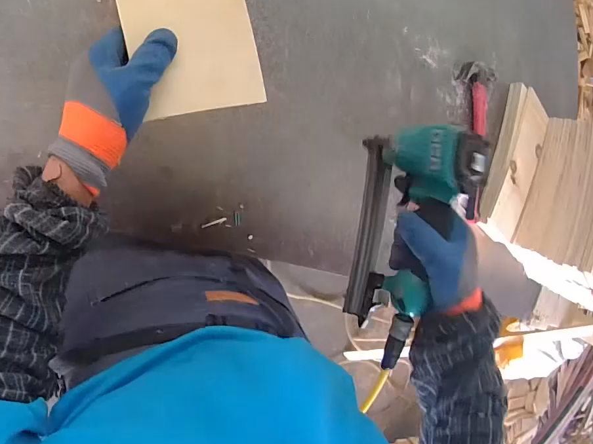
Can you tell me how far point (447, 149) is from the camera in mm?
367

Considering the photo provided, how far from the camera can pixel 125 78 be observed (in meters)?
0.283

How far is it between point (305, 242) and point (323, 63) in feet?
0.946

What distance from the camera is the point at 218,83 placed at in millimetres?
348

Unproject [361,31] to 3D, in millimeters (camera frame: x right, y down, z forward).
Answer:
(130, -318, 630)

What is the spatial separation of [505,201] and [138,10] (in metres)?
0.792

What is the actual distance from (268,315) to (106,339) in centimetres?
17.4

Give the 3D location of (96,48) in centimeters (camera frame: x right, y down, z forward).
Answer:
(-15.4, -15.3, 28.7)

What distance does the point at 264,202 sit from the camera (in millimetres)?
605

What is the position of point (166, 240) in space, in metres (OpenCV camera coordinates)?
(-0.189, 0.026, 0.566)

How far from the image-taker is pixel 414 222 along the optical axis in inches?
15.73

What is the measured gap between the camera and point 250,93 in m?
0.358

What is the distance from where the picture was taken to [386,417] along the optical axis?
2056 millimetres

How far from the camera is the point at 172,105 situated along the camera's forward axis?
33.9cm

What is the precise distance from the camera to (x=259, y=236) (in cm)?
61.6
